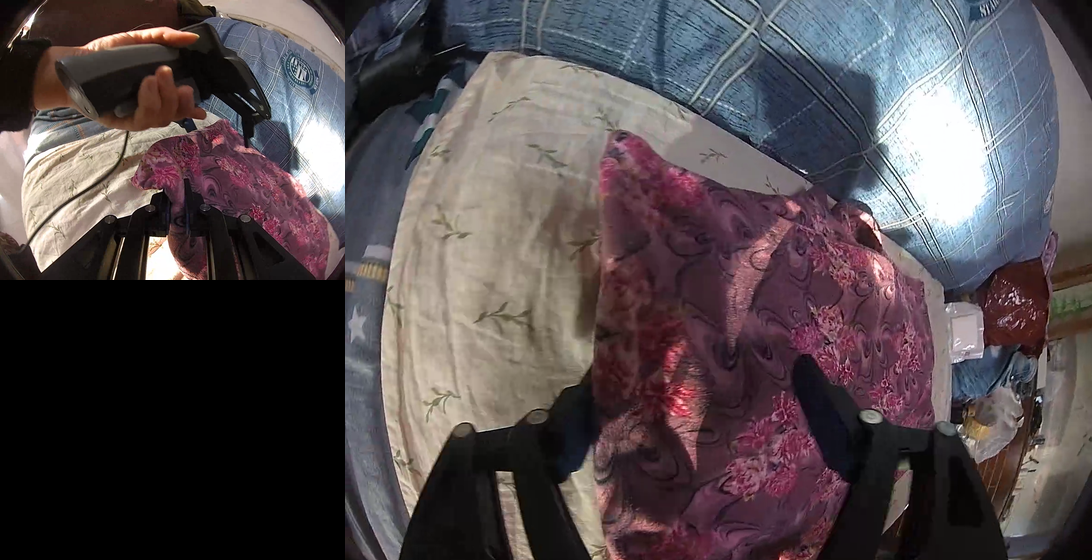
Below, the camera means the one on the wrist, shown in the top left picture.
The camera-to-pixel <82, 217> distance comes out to 4.7 in.
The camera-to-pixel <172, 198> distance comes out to 3.5 in.
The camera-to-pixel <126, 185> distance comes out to 6.5 in.
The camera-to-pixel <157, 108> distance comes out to 3.5 in.
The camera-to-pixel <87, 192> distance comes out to 5.7 in.
